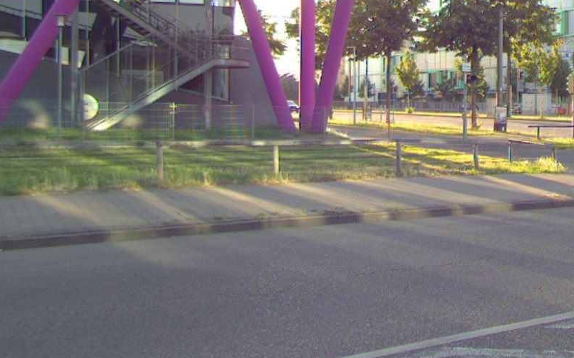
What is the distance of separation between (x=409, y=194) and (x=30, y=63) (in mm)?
21786

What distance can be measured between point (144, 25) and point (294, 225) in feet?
82.7

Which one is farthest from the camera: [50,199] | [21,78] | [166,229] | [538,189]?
[21,78]

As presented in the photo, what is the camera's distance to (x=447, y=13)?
37622mm

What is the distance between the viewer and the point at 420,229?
29.7 ft

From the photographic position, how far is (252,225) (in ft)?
32.0

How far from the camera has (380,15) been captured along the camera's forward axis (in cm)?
4621

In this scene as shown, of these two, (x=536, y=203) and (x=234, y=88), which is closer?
(x=536, y=203)

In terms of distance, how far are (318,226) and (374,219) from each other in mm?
941

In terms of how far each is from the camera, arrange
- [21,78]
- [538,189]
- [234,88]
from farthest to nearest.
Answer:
[234,88], [21,78], [538,189]

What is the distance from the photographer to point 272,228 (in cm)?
938

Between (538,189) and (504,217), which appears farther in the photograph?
(538,189)

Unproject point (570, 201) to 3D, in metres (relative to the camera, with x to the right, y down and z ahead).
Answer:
(4.84, 0.41, 11.60)

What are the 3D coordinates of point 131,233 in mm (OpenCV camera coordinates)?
(-1824, 609, 9340)

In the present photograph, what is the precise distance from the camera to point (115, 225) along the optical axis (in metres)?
9.31

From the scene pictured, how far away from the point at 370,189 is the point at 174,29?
26341 millimetres

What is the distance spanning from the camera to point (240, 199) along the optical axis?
11.1 m

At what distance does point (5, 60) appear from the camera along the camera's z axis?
117 ft

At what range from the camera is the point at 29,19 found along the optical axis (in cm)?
3601

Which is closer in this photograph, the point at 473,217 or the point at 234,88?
the point at 473,217

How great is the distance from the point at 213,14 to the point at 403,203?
2766 centimetres

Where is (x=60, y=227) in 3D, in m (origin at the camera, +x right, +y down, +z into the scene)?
(-2.57, 0.53, 9.14)

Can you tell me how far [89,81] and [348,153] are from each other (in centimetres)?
1958
